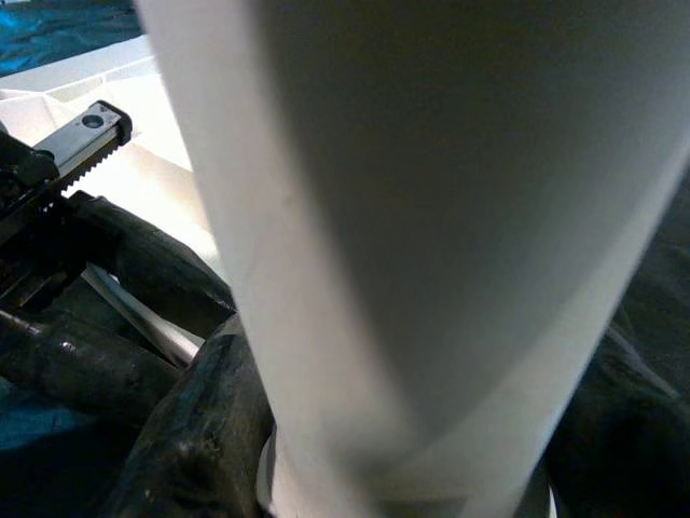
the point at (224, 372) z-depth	64 mm
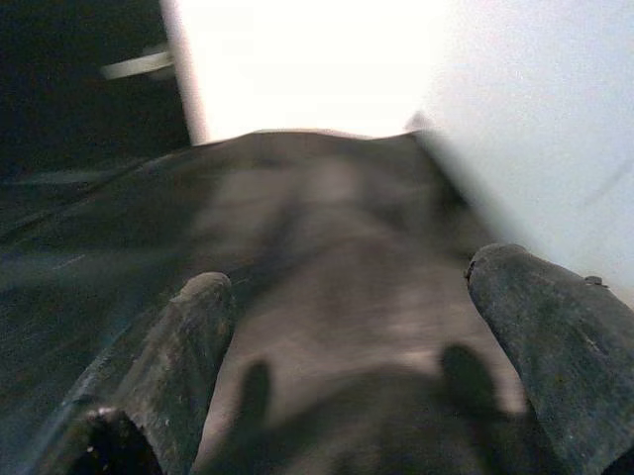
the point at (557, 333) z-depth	71 mm
